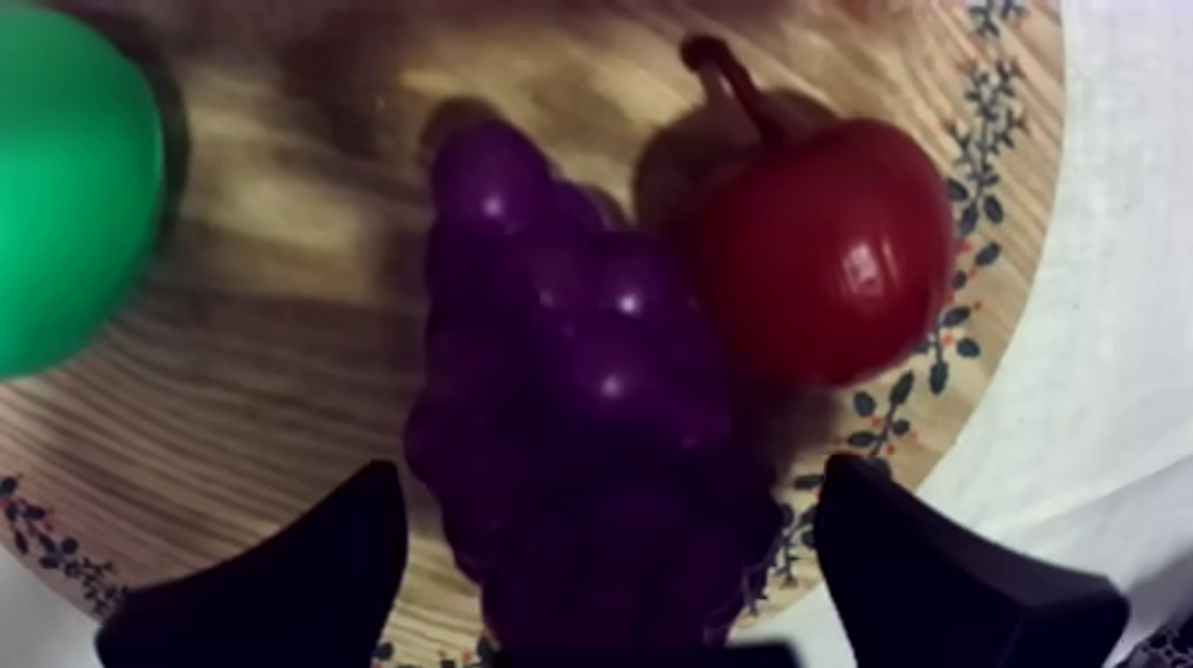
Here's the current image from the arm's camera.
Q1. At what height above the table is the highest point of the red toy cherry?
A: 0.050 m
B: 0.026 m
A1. A: 0.050 m

